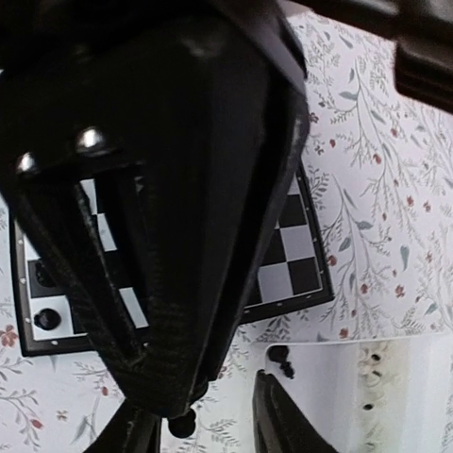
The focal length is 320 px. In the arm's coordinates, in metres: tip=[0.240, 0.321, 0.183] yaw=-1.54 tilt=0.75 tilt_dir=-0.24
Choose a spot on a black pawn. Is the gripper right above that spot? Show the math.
Black pawn: pixel (47, 318)
Going straight down, the gripper lands at: (155, 343)
Offset right in the picture ≈ -0.086 m
Offset up in the picture ≈ 0.020 m
Picture right, in the arm's axes = (cos(yaw), sin(yaw)) = (cos(-1.54), sin(-1.54)) = (0.031, -1.000)
Picture up, in the arm's axes = (-sin(yaw), cos(yaw)) = (1.000, 0.031)
Move = offset right × picture right + offset up × picture up = -0.086 × (0.031, -1.000) + 0.020 × (1.000, 0.031) = (0.017, 0.087) m
Target = tip + move = (0.240, 0.321) + (0.017, 0.087) = (0.257, 0.408) m
Distance to move = √(0.017² + 0.087²) = 0.089 m
Lined up (within 0.02 m)? 0.089 ≥ 0.02, so no
